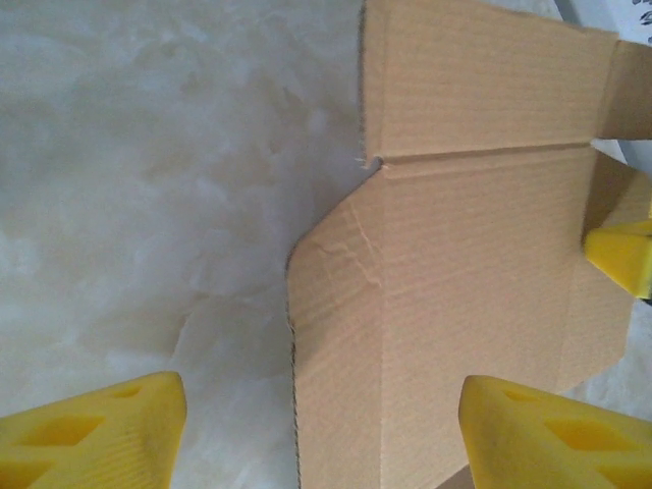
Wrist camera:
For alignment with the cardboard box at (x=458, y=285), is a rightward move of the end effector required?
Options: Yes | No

Yes

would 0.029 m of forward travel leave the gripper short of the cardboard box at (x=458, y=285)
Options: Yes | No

Yes

